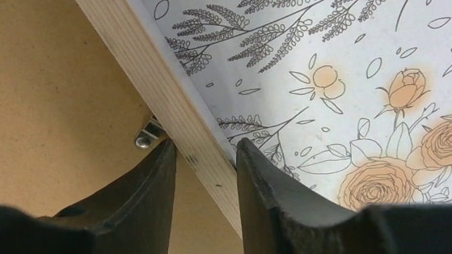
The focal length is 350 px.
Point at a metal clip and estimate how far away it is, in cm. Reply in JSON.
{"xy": [152, 131], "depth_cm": 15.1}
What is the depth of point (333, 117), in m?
0.160
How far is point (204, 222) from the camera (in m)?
0.172
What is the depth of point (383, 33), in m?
0.145
